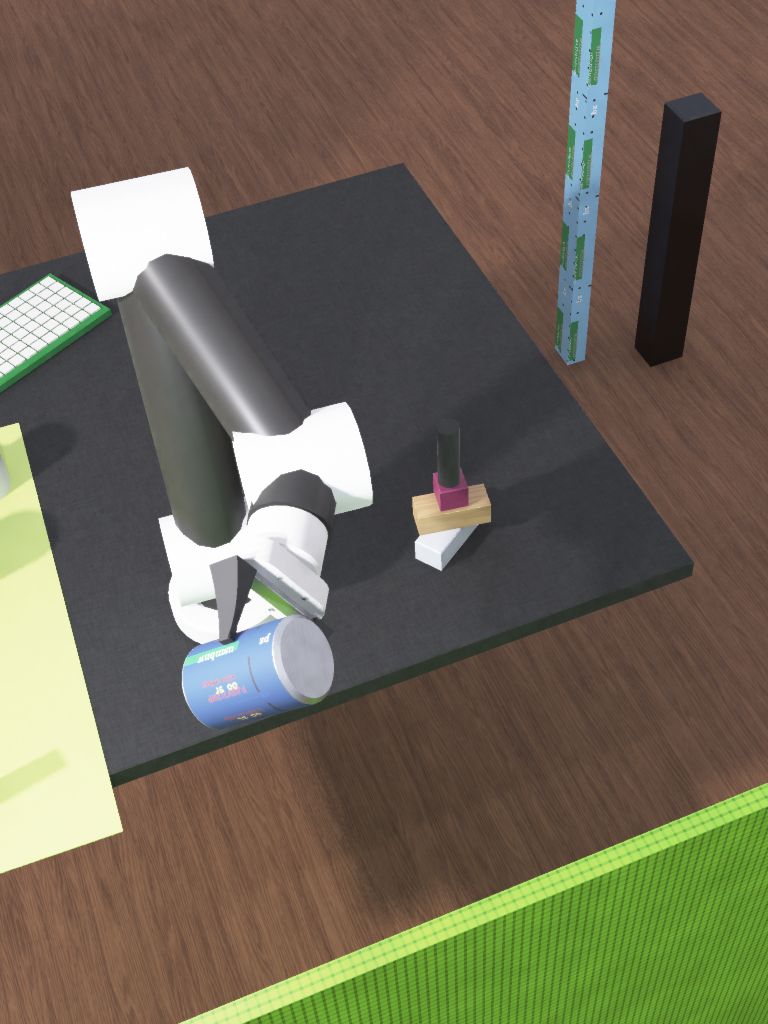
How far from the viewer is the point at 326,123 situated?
367.9 centimetres

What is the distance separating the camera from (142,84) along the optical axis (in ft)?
12.67

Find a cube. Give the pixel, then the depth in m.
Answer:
(451, 494), 1.475 m

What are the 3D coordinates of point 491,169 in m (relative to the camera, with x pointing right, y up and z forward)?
(0.285, 0.907, 3.496)

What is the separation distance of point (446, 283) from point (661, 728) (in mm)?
958

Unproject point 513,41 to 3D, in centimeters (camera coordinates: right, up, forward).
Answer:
(38.4, 139.5, 391.5)

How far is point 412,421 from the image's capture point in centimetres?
168.0

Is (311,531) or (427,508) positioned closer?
(311,531)

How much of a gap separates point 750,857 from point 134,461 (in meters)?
0.87

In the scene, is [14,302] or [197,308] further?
[14,302]

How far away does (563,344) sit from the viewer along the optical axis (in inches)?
116.72

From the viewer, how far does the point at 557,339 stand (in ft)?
9.81

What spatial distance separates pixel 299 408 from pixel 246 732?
394 millimetres

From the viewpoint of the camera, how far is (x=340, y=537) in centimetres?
155.9

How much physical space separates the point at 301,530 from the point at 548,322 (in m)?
2.05

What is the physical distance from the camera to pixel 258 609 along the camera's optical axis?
145.1 centimetres

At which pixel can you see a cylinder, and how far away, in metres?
(448,453), 1.430 metres

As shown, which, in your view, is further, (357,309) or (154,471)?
(357,309)

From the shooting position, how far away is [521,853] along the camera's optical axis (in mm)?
2212
